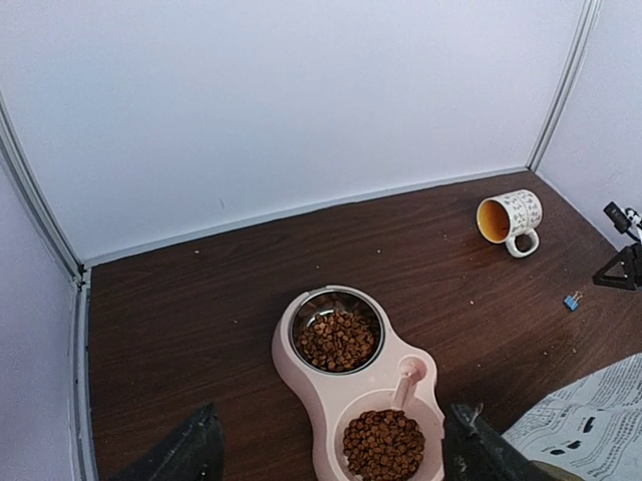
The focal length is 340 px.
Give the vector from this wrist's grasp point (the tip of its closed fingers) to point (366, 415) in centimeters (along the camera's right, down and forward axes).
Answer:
(4.1, 13.6, 26.3)

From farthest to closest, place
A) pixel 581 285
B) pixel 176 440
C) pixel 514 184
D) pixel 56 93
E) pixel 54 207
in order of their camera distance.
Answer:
pixel 514 184, pixel 581 285, pixel 54 207, pixel 56 93, pixel 176 440

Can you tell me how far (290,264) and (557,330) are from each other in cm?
46.7

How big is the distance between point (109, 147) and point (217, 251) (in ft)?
0.81

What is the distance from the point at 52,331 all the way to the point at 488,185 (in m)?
0.94

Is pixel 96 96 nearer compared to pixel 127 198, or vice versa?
pixel 96 96

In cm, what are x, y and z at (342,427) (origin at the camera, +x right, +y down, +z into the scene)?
(1.4, 19.2, 33.5)

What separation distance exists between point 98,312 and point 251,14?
49.6 centimetres

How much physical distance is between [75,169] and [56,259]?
6.65 inches

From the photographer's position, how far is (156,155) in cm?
46.7

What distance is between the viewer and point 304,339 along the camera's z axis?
42.5 centimetres

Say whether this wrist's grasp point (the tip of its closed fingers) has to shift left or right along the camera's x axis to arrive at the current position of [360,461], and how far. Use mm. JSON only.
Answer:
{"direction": "right", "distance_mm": 32}

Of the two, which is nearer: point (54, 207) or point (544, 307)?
point (54, 207)

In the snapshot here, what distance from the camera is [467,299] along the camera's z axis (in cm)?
51.3

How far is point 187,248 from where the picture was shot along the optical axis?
1.799ft

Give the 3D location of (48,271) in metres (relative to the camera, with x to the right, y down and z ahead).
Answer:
(-0.461, 0.033, 0.421)

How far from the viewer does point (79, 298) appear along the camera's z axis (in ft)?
1.53

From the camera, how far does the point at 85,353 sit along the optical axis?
38.9cm

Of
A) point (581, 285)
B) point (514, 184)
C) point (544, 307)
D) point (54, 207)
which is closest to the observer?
point (54, 207)

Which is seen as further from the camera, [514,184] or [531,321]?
[514,184]

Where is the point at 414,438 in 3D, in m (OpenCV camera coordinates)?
(0.097, 0.215, 0.338)

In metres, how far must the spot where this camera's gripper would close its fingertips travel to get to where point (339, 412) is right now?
0.27

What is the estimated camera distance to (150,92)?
39.9 cm

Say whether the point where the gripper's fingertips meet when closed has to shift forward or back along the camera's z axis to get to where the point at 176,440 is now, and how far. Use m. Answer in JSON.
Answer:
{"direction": "back", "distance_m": 0.024}

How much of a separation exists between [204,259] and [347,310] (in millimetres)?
254

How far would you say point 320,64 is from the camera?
0.48 meters

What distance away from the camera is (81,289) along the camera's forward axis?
47.8 cm
